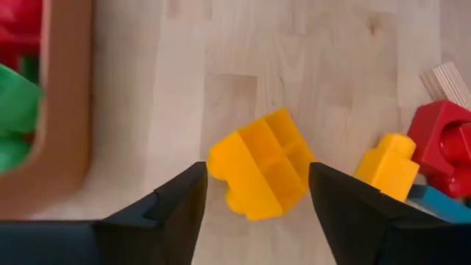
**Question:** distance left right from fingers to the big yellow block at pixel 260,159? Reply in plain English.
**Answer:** Just about 0.2 in right.

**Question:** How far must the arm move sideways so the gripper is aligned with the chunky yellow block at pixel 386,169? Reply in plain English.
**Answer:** Should be 4.3 in right.

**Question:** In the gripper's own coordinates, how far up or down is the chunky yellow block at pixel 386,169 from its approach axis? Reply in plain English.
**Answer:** Go 1.4 in down.

